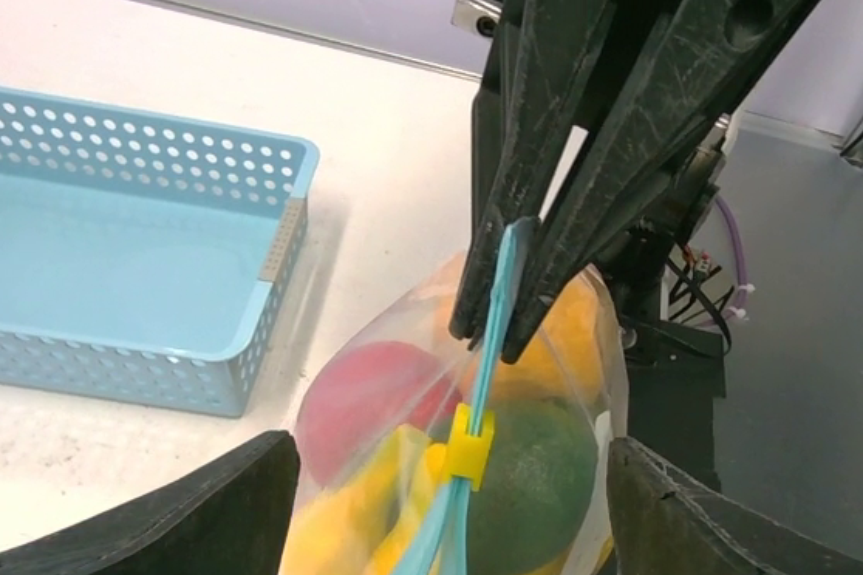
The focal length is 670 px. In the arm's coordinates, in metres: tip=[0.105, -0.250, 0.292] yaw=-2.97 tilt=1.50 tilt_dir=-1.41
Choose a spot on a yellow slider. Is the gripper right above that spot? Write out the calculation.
Yellow slider: at (467, 445)
Where the gripper would land: (449, 447)
Offset right in the image ≈ 0.003 m
Offset up in the image ≈ -0.004 m
Image right, in the arm's axes = (cos(yaw), sin(yaw)) = (cos(-2.97), sin(-2.97)) = (-0.985, -0.171)
Image up, in the arm's axes = (-sin(yaw), cos(yaw)) = (0.171, -0.985)
Move = offset right · image right + offset up · image up = 0.003 · (-0.985, -0.171) + (-0.004) · (0.171, -0.985) = (-0.004, 0.003) m
New position = tip + move = (0.105, -0.250) + (-0.004, 0.003) = (0.101, -0.247) m
Distance to move = √((-0.004)² + 0.003²) = 0.005 m
Lined up (within 0.02 m)? 0.005 < 0.02, so yes
